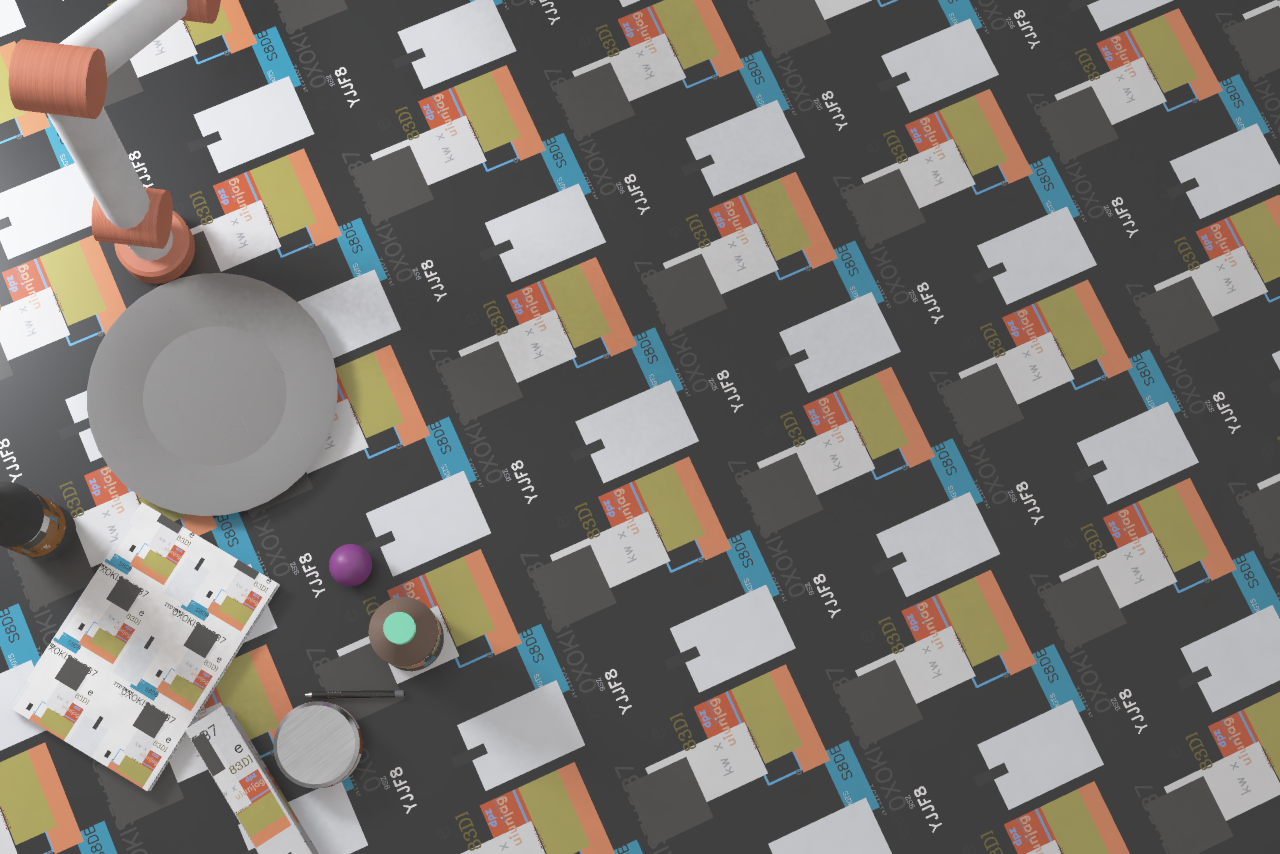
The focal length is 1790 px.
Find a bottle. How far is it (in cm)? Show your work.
Position in the image: (406, 634)
Opposite edges: (379, 607), (432, 661)
Apparent size = sqrt((432 - 379)**2 + (661 - 607)**2) = 76 px
Actual size ~ 7.4 cm
Distance from the camera = focal length * actual size / apparent size = 1790 * 7.4 / 76 = 174.3 cm
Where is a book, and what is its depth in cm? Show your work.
Position in the image: (144, 647)
Opposite edges: (78, 749), (208, 543)
Apparent size = sqrt((208 - 78)**2 + (749 - 543)**2) = 244 px
Actual size ~ 23.9 cm
Distance from the camera = focal length * actual size / apparent size = 1790 * 23.9 / 244 = 175.3 cm
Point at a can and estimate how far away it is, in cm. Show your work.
Position in the image: (318, 745)
Opposite edges: (286, 776), (349, 713)
Apparent size = sqrt((349 - 286)**2 + (776 - 713)**2) = 89 px
Actual size ~ 8.6 cm
Distance from the camera = focal length * actual size / apparent size = 1790 * 8.6 / 89 = 173.0 cm
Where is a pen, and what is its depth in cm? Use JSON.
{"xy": [355, 694], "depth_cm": 180.8}
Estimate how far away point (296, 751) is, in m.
1.768
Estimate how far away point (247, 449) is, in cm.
185.5
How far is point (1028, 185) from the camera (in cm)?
194.7
